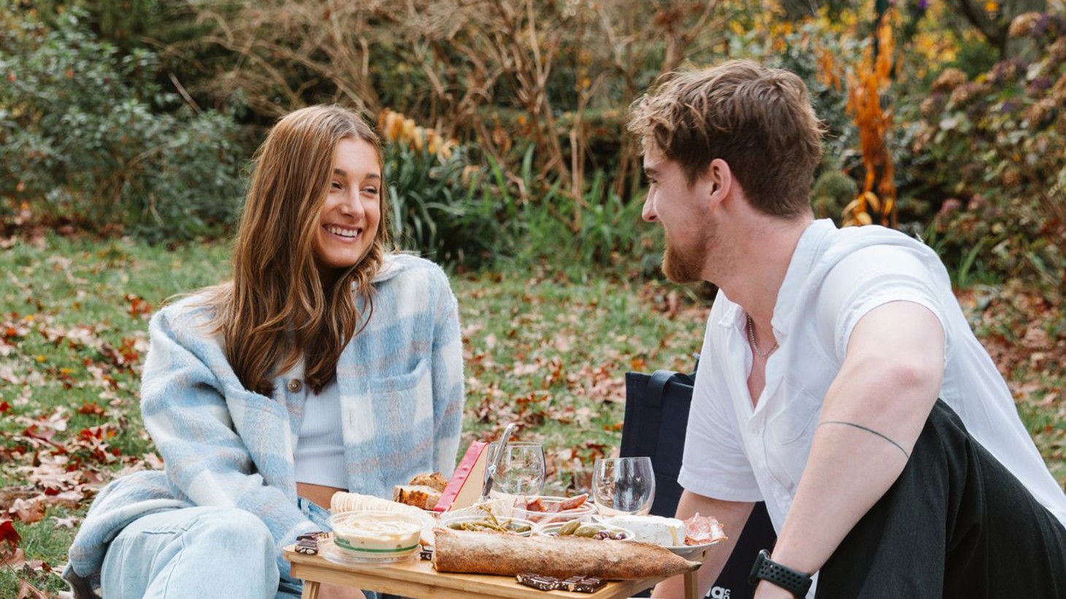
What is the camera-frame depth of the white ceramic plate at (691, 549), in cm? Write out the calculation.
Opposite edges: (667, 548), (723, 541)
Actual size parallel to the image plane ≈ 10.8 cm
Size in pixels = √((723 − 667)² + (548 − 541)²) = 56 px
Focal length ≈ 1090 px
Distance = focal length × actual size ÷ size in pixels = 1090 × 10.8 ÷ 56 = 210.2 cm
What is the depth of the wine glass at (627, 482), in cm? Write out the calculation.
Opposite edges: (591, 486), (655, 486)
Actual size parallel to the image plane ≈ 13.3 cm
Size in pixels = 655 − 591 = 64 px
Distance = focal length × actual size ÷ size in pixels = 1090 × 13.3 ÷ 64 = 226.5 cm
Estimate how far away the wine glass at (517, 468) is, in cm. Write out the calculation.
Opposite edges: (495, 470), (545, 470)
Actual size parallel to the image plane ≈ 10.7 cm
Size in pixels = 545 − 495 = 50 px
Distance = focal length × actual size ÷ size in pixels = 1090 × 10.7 ÷ 50 = 233.3 cm
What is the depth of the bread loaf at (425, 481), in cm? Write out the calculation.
Opposite edges: (413, 476), (447, 484)
Actual size parallel to the image plane ≈ 8.3 cm
Size in pixels = √((447 − 413)² + (484 − 476)²) = 35 px
Distance = focal length × actual size ÷ size in pixels = 1090 × 8.3 ÷ 35 = 258.5 cm
